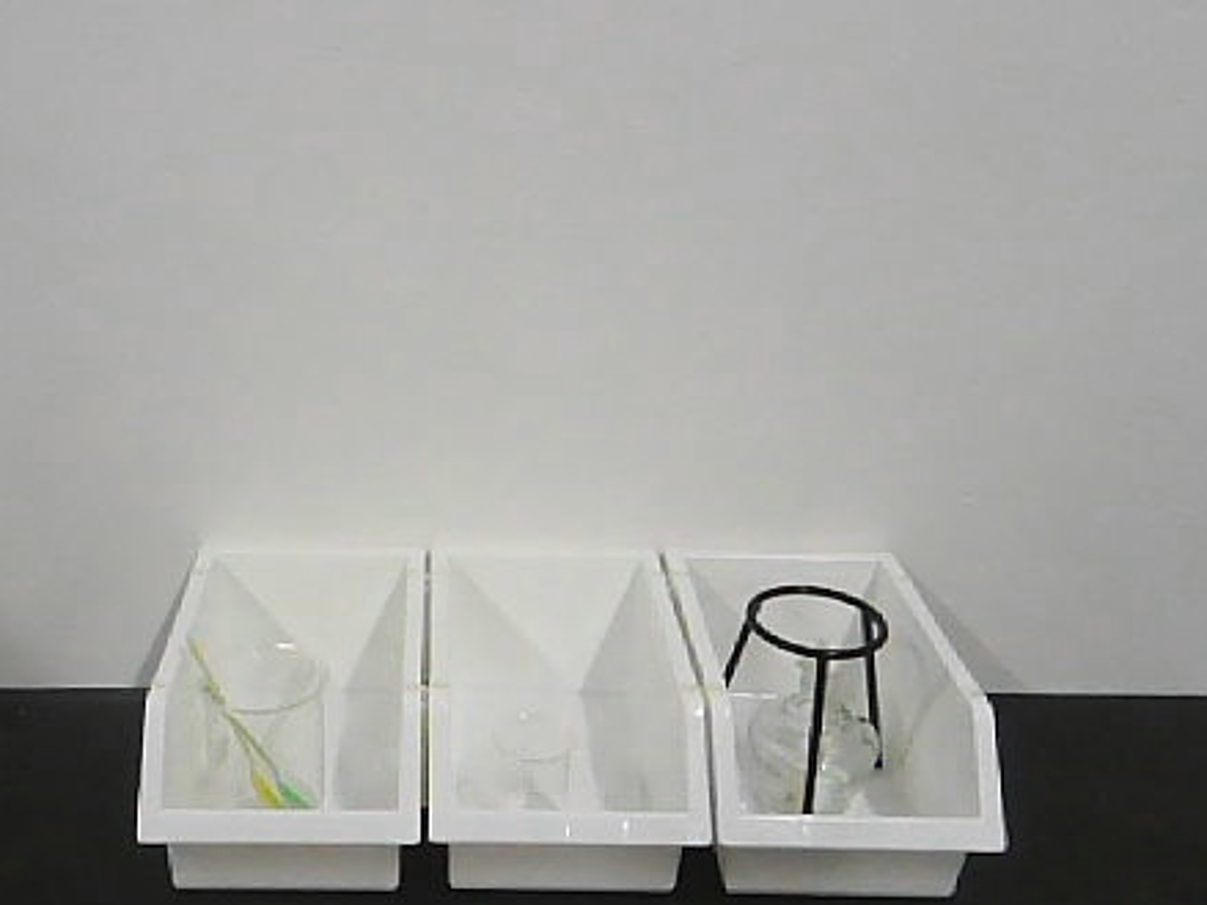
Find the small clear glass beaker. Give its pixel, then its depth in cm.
(529, 763), 86.7 cm
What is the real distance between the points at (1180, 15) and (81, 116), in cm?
64.3
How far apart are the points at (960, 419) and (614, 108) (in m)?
0.31
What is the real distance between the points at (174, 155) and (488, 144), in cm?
18.9
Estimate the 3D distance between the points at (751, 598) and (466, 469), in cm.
21.1
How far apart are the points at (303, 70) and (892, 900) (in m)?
0.59
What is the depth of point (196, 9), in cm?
78.2
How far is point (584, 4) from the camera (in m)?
0.78
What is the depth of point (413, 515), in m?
0.91
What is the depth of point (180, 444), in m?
0.89
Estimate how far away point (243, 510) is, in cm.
91.2
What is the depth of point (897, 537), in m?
0.92
